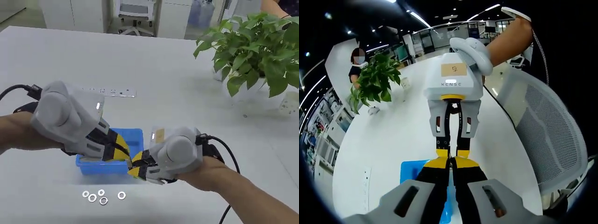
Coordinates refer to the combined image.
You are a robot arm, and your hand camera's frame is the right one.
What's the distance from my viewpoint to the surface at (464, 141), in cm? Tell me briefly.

The camera is separated from the surface at (464, 141) by 15.8 centimetres.

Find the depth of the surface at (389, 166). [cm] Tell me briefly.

The range from the camera to the surface at (389, 166) is 26.9 centimetres.

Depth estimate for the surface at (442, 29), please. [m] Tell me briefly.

The distance between the lens and the surface at (442, 29) is 4.205 metres.

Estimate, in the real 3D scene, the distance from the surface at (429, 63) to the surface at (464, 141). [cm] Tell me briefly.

The surface at (429, 63) and the surface at (464, 141) sit about 121.1 centimetres from each other.

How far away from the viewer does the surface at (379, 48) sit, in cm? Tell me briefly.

From where the picture was taken, the surface at (379, 48) is about 360.0 centimetres away.

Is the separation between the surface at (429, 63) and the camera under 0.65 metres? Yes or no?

No.

